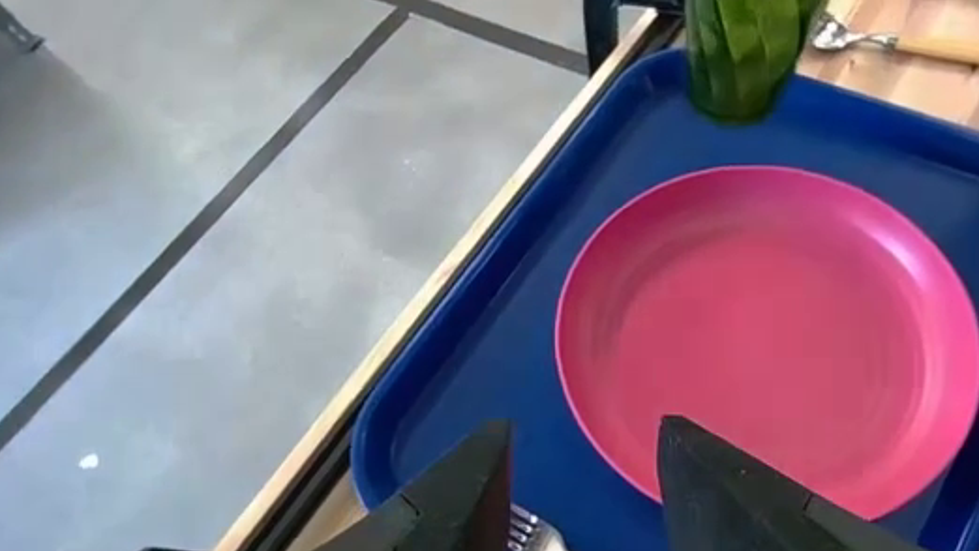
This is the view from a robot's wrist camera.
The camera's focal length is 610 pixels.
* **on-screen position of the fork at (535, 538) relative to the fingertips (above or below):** below
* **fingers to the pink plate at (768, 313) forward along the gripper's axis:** 29.7 cm
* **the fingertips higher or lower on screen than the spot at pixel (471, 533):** higher
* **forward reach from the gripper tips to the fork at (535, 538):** 21.7 cm
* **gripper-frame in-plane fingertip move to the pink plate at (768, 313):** right 14.5 cm and down 6.8 cm
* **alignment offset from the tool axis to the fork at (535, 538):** left 1.2 cm and down 18.9 cm
